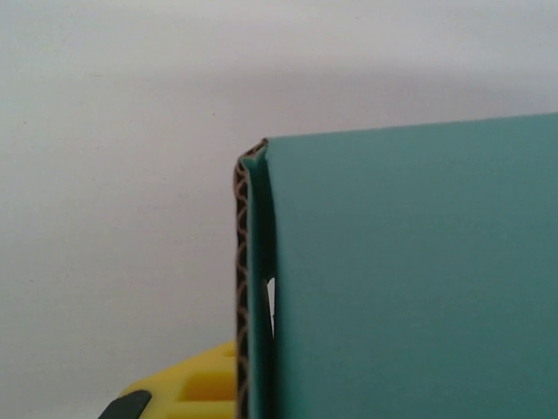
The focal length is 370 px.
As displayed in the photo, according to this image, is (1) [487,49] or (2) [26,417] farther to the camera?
(1) [487,49]

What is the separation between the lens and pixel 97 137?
0.562 ft

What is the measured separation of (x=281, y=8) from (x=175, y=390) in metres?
0.227

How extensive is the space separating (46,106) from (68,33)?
1.79 inches

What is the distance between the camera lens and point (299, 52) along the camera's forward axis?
0.715 ft

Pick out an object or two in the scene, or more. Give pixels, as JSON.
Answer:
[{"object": "paper box", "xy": [420, 289]}]

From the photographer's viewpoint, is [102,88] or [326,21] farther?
[326,21]

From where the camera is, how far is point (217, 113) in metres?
0.190

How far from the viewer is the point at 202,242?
0.165 metres

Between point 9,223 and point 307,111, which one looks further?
point 307,111

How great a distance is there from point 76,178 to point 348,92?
0.151 m

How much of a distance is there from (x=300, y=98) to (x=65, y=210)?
0.131 meters

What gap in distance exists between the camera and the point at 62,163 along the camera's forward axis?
0.163m

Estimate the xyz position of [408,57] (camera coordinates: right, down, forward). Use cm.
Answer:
(8.3, -9.7, 23.7)

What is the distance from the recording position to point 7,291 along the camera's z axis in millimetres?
141

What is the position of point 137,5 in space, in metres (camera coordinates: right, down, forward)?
(-0.079, -0.114, 0.204)

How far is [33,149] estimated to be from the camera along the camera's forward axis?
0.163 m

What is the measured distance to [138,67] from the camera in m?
0.190
